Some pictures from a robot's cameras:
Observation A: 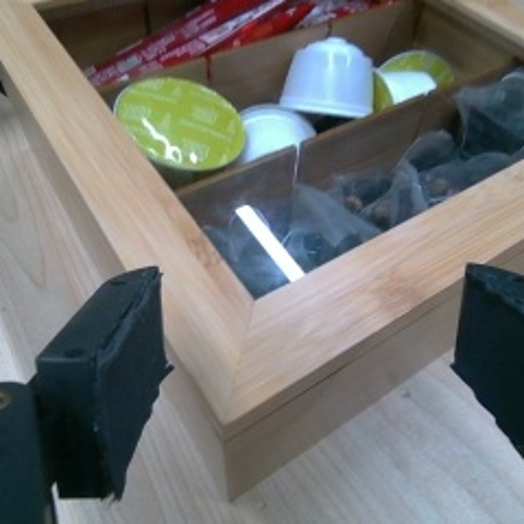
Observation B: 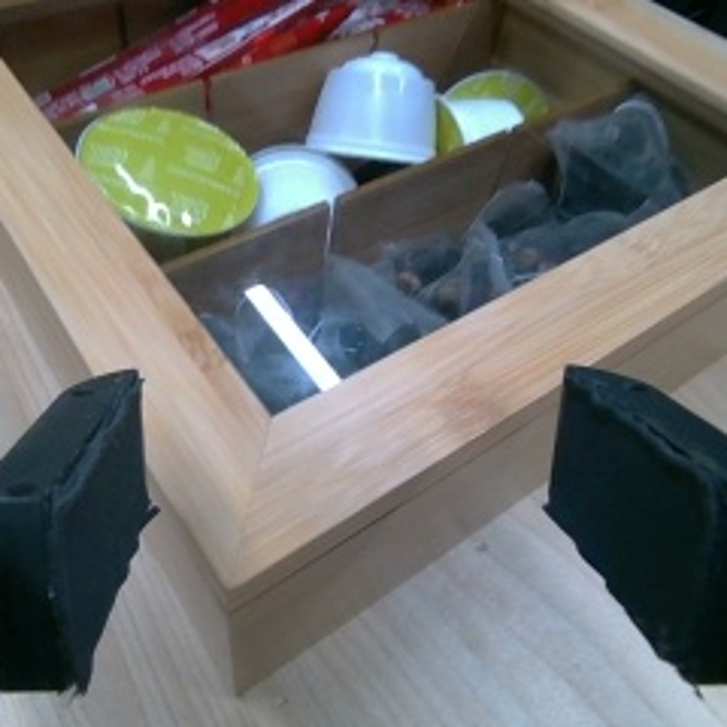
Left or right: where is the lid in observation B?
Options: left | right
left
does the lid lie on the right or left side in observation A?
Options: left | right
left
